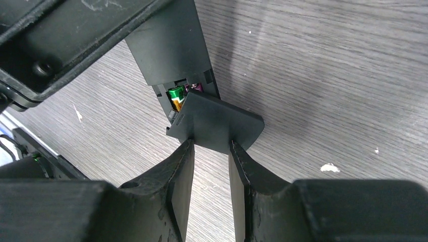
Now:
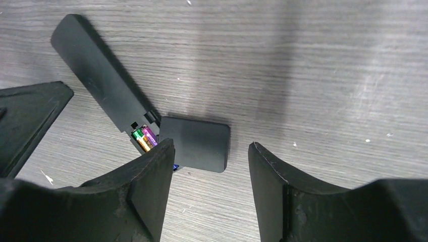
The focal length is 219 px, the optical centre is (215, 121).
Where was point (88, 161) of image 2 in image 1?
[120, 106]
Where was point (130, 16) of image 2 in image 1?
out of view
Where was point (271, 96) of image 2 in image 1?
[369, 79]
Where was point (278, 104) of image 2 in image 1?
[375, 93]
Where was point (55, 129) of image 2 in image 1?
[96, 65]
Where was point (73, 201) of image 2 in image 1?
on the gripper
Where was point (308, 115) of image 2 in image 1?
[415, 117]
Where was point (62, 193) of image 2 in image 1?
on the gripper
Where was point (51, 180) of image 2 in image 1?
[80, 117]
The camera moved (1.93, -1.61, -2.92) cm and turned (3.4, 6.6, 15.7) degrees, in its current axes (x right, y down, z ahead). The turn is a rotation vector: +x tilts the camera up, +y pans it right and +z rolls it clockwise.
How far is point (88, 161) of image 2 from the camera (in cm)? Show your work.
Match in image 1: (120, 106)
Lens distortion: small
With the camera's turn undone = (120, 106) rotated by (-3.4, -6.6, -15.7) degrees = (90, 150)
Shift in y = 150 - 161 = -11 px
Pixels from centre = 150 - 121 = 29 px
Depth = (focal length * move down - pixels from centre * move ahead) / shift = (219 * (-1.61) - 29 * (-2.92)) / (-11) = (-352.59 - (-84.68)) / (-11) = -267.91 / (-11) = 24.4 cm
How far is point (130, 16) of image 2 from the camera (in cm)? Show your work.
Match in image 1: out of view, so can't triangulate
Depth: about 16.0 cm
